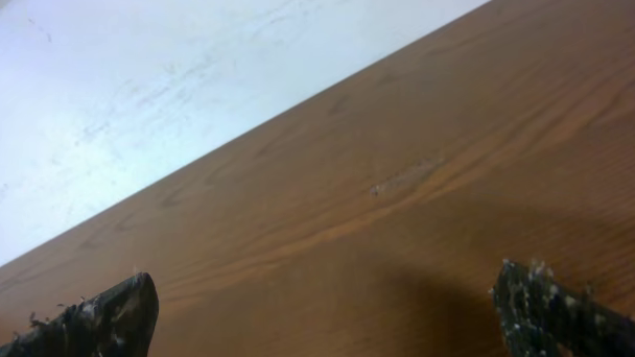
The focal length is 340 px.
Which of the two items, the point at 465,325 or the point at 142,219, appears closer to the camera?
the point at 465,325

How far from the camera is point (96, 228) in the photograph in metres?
0.65

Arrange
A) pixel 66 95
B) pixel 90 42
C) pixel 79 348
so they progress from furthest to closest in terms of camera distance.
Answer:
pixel 66 95 > pixel 90 42 > pixel 79 348

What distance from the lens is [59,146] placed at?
2.033 feet

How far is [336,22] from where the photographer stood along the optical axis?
532 millimetres

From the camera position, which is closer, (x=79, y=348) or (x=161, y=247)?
(x=79, y=348)

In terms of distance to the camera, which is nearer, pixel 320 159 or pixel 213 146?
pixel 320 159

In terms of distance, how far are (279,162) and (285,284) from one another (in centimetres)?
21.1

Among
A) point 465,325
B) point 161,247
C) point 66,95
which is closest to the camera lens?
point 465,325

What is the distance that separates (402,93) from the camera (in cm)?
46.2

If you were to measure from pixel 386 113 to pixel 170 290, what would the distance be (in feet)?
1.14

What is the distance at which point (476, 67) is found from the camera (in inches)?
16.65

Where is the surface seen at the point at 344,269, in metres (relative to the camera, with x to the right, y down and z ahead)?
(0.024, 0.081, 0.301)

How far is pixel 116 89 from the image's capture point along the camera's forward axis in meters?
0.57

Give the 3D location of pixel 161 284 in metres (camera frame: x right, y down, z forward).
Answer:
(-0.193, 0.131, 0.418)

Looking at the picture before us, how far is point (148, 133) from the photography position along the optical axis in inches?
24.29

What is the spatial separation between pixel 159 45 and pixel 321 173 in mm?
346

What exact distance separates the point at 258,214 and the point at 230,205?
2.76 inches

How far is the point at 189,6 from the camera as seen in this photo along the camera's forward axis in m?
0.51

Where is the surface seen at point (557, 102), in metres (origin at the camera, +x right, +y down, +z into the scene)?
(0.227, -0.072, 0.319)

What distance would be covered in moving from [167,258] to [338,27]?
0.43 m

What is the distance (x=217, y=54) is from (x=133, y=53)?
13.4 centimetres

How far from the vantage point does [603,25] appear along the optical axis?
14.36 inches
